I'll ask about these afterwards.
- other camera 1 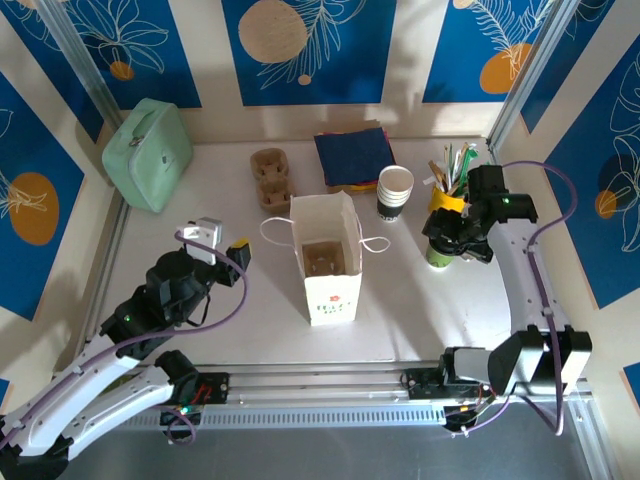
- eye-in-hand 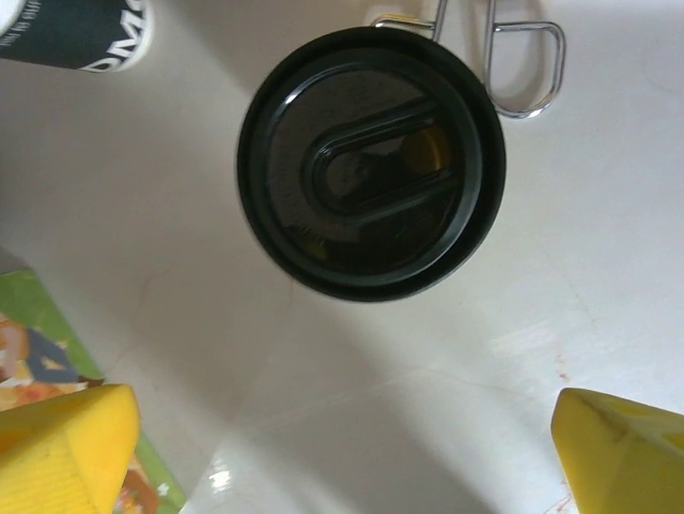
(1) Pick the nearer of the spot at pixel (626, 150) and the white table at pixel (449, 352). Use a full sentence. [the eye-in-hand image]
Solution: In the depth comparison of the spot at pixel (626, 150) and the white table at pixel (449, 352), the closer one is the spot at pixel (626, 150).
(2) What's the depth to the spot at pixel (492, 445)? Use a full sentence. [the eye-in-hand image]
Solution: Seen from the camera, the spot at pixel (492, 445) lies at a depth of 11 in.
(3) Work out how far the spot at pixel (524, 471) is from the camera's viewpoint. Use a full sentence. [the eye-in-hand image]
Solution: In camera coordinates, the spot at pixel (524, 471) has a depth of 11 in.
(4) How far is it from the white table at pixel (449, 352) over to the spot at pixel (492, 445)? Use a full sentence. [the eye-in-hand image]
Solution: The 3D distance between the white table at pixel (449, 352) and the spot at pixel (492, 445) comes to 3 in.
